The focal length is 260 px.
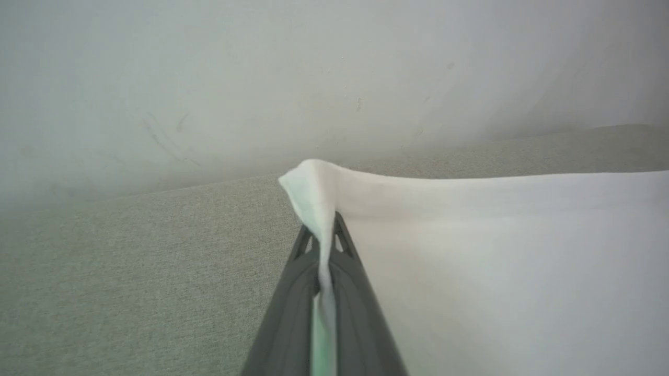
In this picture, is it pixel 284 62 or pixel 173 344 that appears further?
pixel 284 62

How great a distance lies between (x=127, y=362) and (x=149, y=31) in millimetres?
268

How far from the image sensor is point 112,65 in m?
0.245

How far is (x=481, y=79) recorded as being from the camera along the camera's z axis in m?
0.360

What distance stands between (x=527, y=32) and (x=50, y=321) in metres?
0.551

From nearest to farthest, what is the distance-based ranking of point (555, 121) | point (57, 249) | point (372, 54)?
point (57, 249)
point (372, 54)
point (555, 121)

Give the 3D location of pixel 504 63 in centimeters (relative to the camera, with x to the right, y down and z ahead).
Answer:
(23.7, -16.2, 34.5)

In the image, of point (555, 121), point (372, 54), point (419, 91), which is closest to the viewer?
point (372, 54)

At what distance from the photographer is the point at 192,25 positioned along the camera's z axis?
0.766 feet

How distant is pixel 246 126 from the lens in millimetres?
335

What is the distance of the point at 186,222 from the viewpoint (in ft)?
0.767

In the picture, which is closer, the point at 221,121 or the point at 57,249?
the point at 57,249

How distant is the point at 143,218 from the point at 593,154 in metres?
0.531

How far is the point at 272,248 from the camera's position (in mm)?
216

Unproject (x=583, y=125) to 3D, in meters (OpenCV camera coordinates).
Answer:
(0.507, -0.115, 0.498)

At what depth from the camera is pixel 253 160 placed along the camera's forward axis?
384 millimetres

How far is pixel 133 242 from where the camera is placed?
0.218 m

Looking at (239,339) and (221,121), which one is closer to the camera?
(239,339)

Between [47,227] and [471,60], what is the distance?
0.499 meters

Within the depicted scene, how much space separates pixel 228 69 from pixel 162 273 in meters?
0.207

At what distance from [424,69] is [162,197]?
1.100 ft

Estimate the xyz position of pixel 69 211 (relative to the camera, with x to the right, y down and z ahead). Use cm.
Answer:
(-25.5, 2.9, 24.0)

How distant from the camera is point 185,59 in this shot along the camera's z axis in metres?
0.255
